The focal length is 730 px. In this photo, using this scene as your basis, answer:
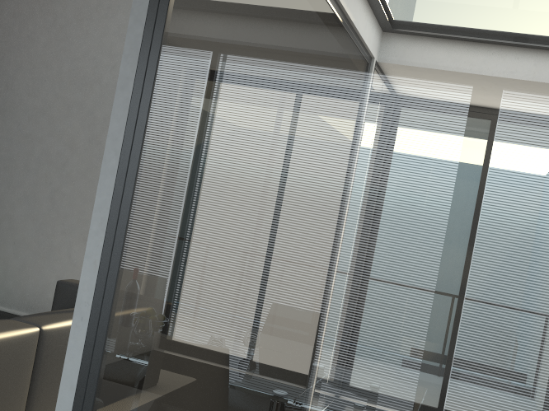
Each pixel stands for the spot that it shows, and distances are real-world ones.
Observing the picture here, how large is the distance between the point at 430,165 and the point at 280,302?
508mm

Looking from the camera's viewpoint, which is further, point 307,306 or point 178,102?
point 178,102

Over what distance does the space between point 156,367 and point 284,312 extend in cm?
39

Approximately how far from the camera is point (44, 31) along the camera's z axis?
24.3 feet

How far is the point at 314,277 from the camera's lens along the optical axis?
1835 mm

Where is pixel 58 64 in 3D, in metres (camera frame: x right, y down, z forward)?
(-2.16, -1.41, 7.33)

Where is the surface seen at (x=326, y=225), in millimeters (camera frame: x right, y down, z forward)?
(131, 50, 1834)

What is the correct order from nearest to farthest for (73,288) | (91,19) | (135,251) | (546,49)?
(546,49) < (135,251) < (73,288) < (91,19)

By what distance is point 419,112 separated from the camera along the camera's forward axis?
1783mm

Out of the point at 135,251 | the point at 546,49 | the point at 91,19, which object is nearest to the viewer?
the point at 546,49

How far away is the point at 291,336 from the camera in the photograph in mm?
1844

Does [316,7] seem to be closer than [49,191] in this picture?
Yes

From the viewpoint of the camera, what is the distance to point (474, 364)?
172cm

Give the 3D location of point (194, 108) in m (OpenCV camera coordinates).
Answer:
(-0.21, -0.26, 1.95)

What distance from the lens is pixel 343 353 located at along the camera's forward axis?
1805 mm

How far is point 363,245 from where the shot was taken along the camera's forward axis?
1.80 metres

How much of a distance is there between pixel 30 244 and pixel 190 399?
19.2ft

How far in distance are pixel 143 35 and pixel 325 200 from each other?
2.24 feet

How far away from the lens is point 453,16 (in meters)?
1.77

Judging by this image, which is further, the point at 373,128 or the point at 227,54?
the point at 227,54

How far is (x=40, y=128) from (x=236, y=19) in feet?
19.3

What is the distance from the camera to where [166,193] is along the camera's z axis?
6.43 feet

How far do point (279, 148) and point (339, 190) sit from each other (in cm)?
19
